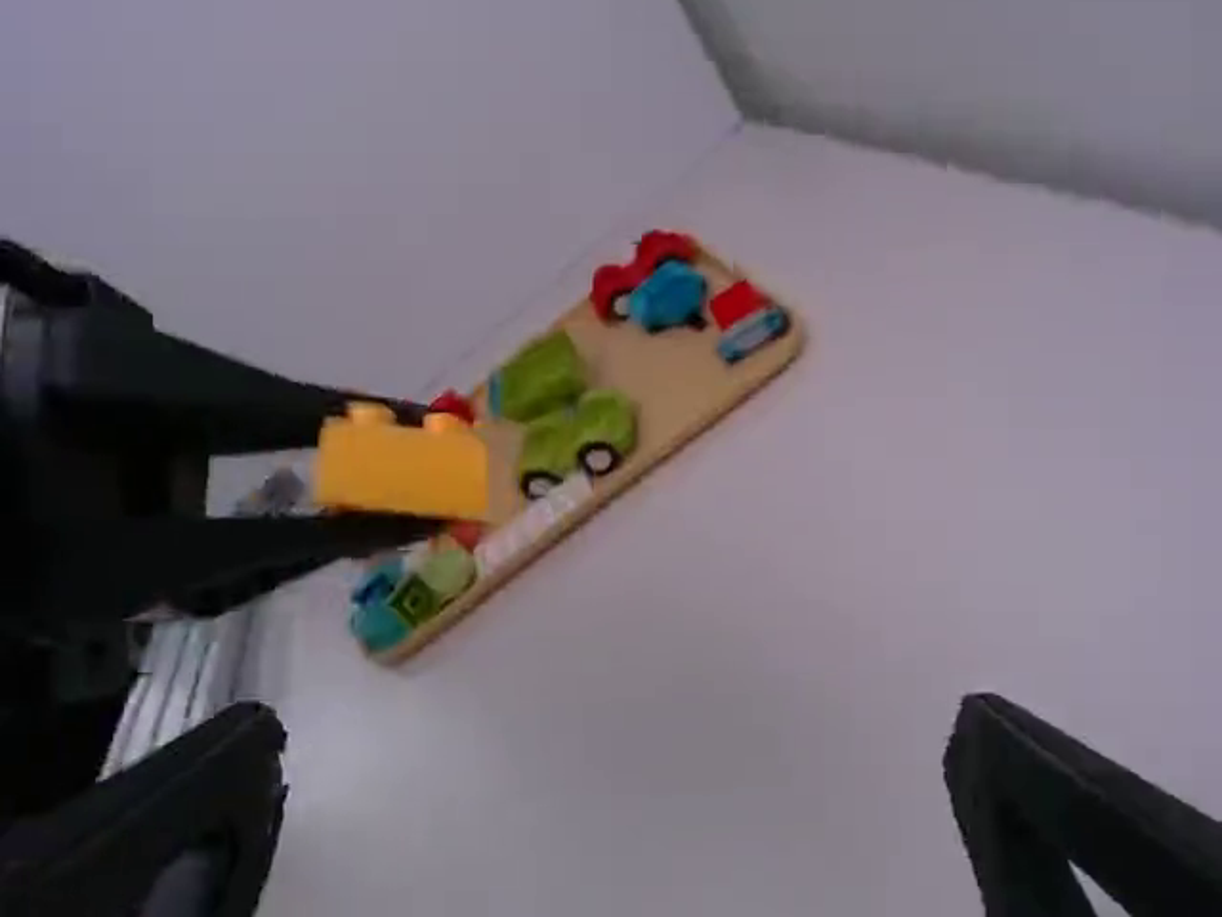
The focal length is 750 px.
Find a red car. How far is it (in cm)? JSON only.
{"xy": [659, 247], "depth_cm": 62.8}
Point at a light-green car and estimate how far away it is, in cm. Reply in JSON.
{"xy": [587, 434], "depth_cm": 49.8}
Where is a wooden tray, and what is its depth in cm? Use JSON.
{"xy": [673, 371], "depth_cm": 54.2}
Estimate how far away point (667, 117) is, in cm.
76.3
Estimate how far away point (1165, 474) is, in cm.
28.8
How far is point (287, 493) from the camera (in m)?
0.842
